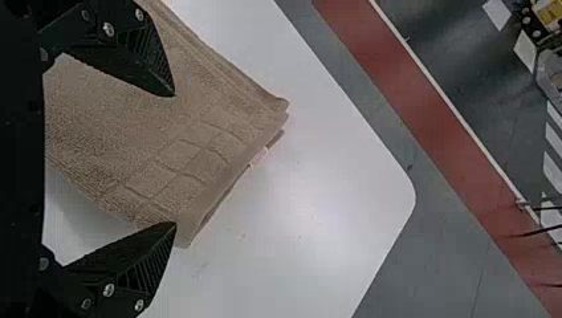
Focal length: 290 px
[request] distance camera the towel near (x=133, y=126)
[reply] Around 24.9 centimeters
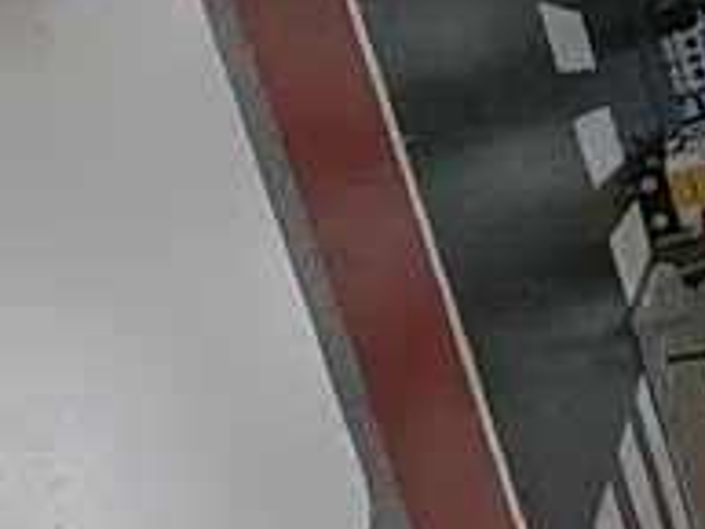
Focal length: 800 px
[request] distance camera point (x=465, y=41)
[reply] Around 446.9 centimeters
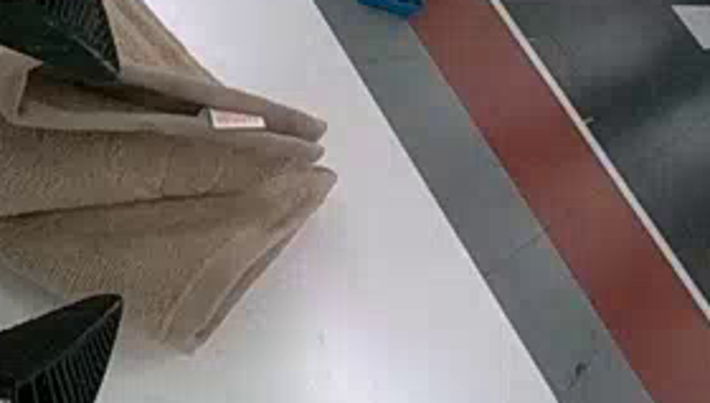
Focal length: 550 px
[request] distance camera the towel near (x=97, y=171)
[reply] Around 24.5 centimeters
